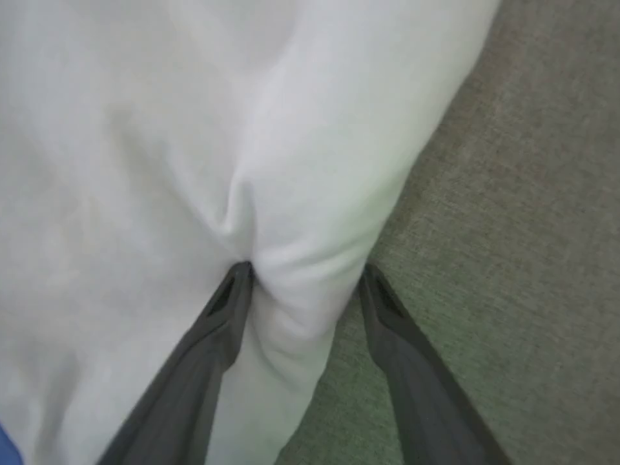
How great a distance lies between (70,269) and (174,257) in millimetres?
35

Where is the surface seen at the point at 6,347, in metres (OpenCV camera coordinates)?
(-0.101, 0.038, 0.100)

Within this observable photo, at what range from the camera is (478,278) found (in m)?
0.10

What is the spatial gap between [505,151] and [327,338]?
8.4 cm

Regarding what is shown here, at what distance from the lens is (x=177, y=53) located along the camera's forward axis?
10.2cm

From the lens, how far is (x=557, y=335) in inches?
4.11

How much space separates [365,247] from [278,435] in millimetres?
68

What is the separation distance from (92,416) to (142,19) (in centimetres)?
12.9

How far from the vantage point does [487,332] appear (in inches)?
4.07

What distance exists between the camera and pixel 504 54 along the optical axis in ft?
0.34

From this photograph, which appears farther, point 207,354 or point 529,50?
point 529,50

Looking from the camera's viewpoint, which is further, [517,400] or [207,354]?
[517,400]

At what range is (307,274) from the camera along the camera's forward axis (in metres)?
0.09

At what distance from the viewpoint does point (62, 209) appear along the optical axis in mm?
101

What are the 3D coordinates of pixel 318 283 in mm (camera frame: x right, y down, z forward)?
(2, 15, 92)

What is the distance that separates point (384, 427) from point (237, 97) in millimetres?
119

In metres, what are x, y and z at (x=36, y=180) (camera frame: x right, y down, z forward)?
(-0.091, -0.017, 0.101)

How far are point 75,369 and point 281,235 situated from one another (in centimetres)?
8.2

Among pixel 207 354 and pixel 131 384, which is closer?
pixel 207 354

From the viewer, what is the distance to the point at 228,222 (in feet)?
0.32

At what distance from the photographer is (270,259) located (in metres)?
0.10
